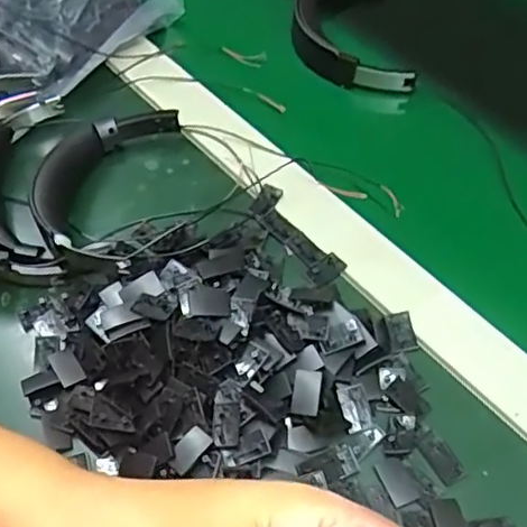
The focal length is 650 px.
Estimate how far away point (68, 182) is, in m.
0.42
